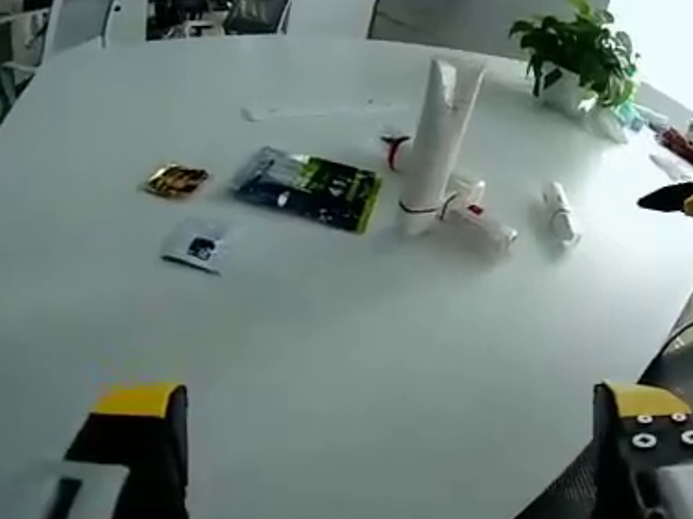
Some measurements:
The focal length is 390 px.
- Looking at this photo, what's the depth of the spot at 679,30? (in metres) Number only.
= 1.36
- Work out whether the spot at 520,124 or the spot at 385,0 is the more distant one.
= spot at 385,0
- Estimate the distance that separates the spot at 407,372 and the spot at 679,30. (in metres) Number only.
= 2.61
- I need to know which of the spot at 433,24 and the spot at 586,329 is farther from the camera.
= spot at 433,24
